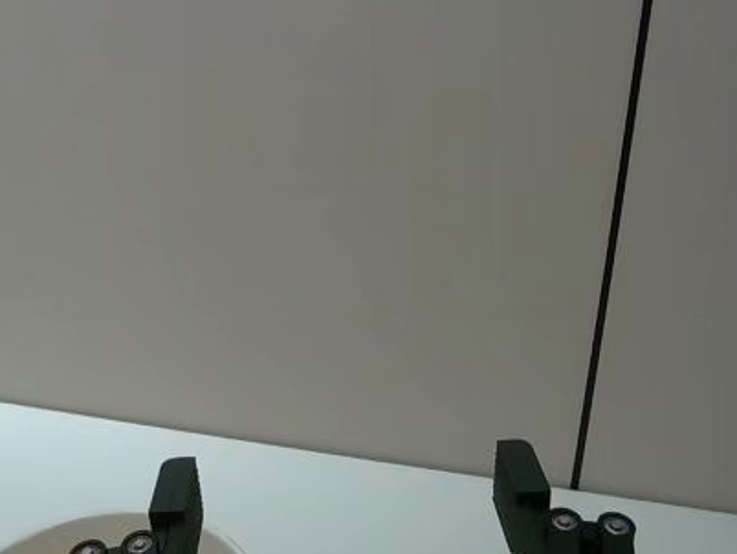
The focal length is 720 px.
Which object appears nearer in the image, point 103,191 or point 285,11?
point 285,11

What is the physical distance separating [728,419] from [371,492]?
19.9 cm

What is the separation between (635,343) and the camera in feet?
1.27

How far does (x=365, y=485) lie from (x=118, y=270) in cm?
19.6

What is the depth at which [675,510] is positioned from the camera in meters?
0.42

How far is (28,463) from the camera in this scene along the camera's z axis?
0.43m

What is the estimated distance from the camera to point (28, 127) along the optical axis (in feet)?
1.31

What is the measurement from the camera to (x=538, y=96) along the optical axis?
13.44 inches

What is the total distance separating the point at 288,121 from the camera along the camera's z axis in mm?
369

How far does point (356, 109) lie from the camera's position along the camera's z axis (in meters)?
0.36

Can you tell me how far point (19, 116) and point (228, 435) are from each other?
9.11 inches

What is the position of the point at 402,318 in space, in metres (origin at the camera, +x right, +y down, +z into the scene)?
(0.018, 0.023, 0.405)

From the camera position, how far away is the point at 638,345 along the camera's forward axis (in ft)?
1.27

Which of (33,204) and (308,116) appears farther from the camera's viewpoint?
(33,204)

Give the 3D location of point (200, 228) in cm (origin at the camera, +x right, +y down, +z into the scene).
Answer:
(-9.5, -2.8, 40.5)

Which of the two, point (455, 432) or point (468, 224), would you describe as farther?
point (455, 432)

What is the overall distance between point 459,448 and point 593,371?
0.302 feet

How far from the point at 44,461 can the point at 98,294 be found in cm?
10.8

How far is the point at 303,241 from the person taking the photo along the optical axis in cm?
39.7

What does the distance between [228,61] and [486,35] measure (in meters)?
0.13

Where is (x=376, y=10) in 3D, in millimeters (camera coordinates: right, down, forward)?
(4, -126, 337)
